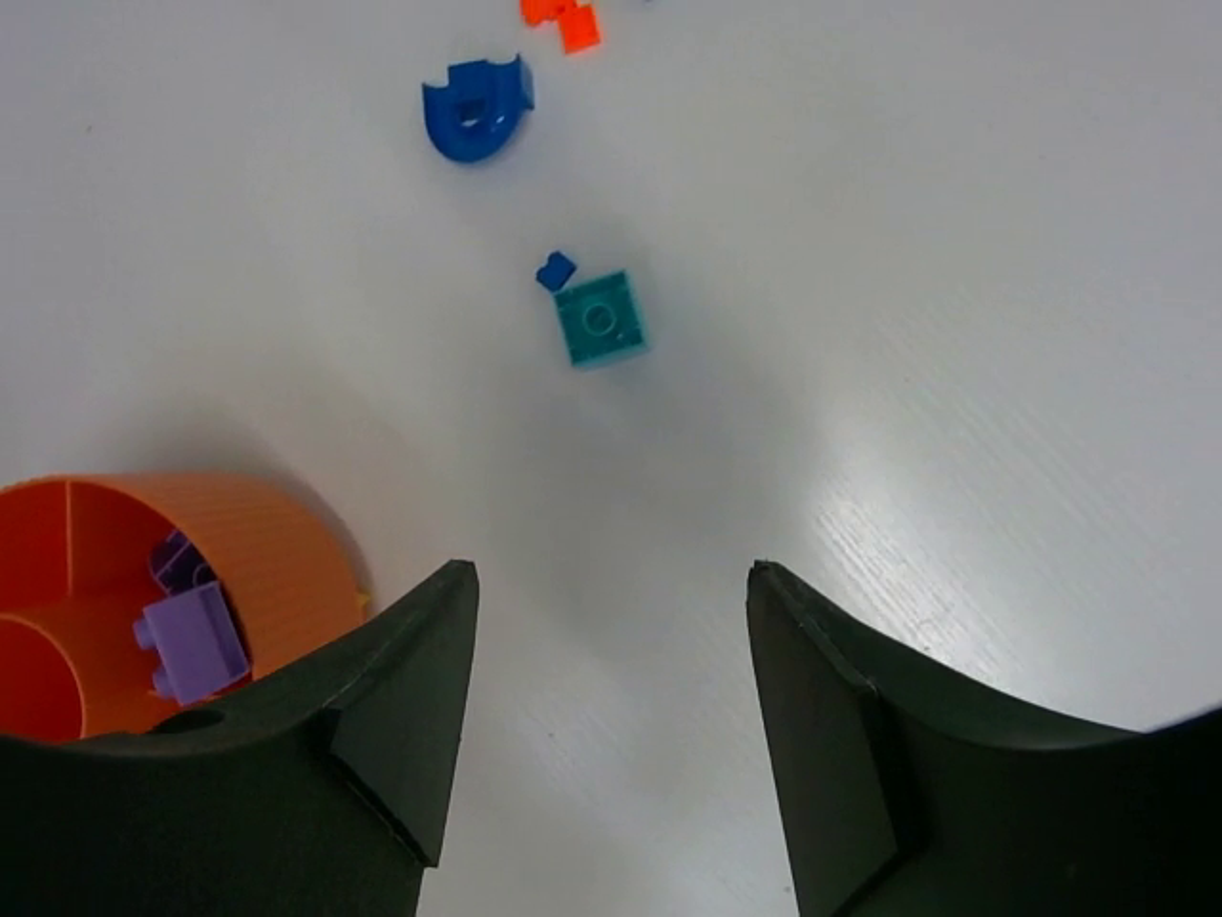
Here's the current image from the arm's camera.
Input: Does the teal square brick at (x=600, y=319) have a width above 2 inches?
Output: no
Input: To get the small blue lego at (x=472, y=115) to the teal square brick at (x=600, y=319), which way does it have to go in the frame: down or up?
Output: down
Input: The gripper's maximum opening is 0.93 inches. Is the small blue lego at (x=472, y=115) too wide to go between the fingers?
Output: yes
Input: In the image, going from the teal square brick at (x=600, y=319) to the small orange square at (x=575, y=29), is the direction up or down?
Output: up
